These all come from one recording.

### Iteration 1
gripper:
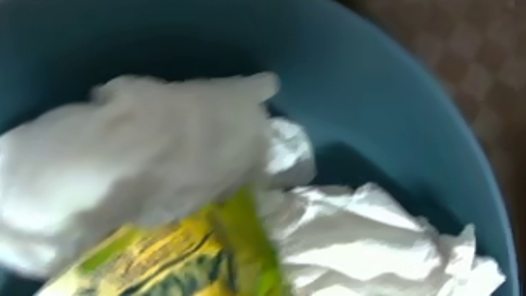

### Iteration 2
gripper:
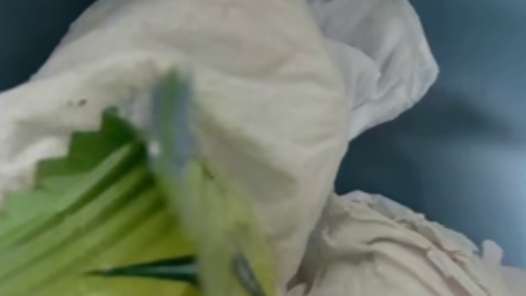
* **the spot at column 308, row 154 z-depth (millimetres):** 75
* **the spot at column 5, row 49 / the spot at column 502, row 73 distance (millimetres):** 92
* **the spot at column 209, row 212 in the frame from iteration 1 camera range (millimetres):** 150
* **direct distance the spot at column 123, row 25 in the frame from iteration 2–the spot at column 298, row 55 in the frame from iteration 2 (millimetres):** 25
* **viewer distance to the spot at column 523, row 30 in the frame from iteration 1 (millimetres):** 214
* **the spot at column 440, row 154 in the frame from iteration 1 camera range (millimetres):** 164
